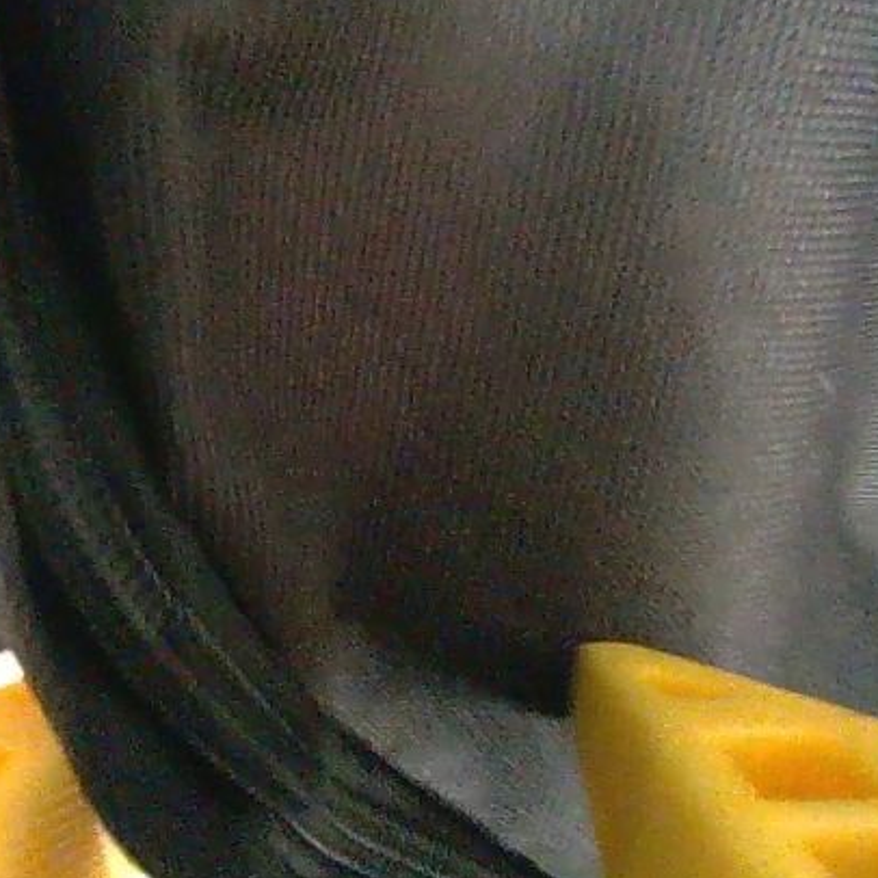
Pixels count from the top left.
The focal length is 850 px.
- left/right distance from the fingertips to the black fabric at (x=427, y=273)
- 0.5 centimeters to the right
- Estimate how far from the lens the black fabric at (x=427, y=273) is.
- About 8.0 centimeters
